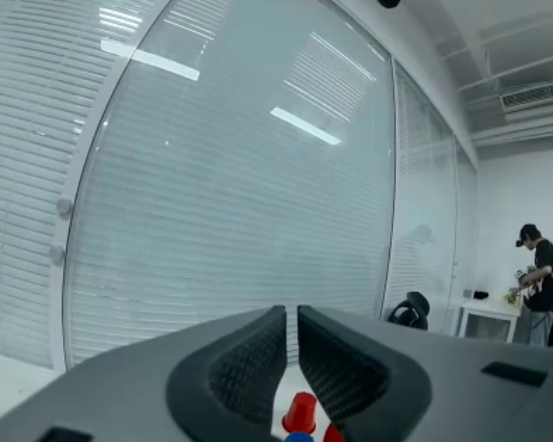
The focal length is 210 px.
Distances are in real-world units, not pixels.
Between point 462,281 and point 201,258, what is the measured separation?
2.197 m

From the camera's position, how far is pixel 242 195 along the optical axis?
1.770 ft

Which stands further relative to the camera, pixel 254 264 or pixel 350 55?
pixel 350 55

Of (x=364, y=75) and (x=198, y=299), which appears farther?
(x=364, y=75)

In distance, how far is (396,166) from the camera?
2.898 feet

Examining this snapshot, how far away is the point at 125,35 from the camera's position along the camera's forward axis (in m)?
0.355

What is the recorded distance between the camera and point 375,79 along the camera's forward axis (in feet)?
2.753

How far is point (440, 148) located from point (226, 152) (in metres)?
1.525

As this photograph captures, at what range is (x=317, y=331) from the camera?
9.1 centimetres

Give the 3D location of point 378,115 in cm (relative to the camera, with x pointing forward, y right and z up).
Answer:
(83.4, 46.4, 48.0)

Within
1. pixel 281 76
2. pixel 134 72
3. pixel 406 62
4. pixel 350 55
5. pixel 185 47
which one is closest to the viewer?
pixel 134 72

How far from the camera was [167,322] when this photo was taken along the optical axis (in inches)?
17.83

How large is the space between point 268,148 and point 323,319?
544 millimetres

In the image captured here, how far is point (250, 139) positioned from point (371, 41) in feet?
3.240

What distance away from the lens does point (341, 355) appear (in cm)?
7.5

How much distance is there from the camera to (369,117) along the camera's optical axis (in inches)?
31.56

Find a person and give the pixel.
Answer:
[545, 284]

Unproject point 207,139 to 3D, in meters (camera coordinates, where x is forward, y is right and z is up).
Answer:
(0.489, -0.174, 0.200)
